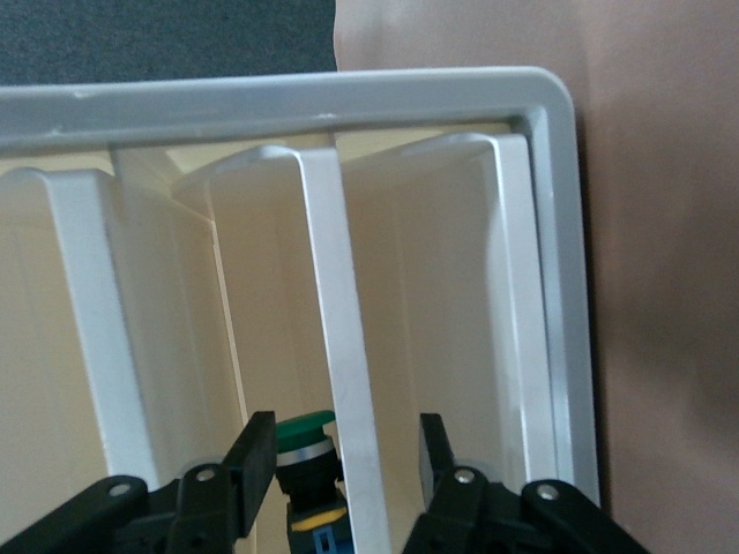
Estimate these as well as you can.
Find a green button and give the pixel. If something is missing from the image, reply "absent". (304,441)
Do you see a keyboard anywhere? nope
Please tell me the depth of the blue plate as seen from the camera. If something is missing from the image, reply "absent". absent
